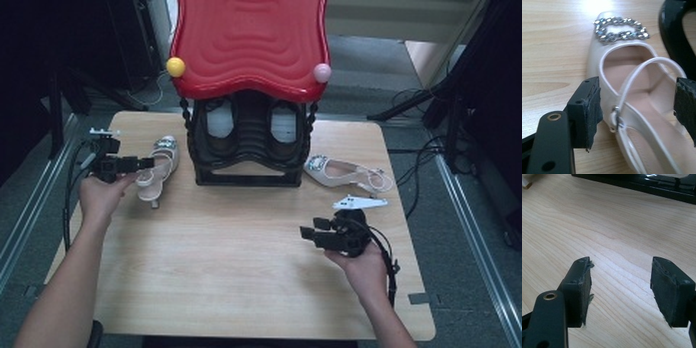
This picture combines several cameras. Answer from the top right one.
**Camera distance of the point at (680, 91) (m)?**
~0.095 m.

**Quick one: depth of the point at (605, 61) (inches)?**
~7.3 in.

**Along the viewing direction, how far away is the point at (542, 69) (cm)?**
~17.4 cm.

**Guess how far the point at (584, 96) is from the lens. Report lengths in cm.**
~8.1 cm.

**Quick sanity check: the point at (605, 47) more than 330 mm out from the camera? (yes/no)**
No.

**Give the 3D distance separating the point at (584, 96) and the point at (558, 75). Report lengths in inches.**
~4.1 in.

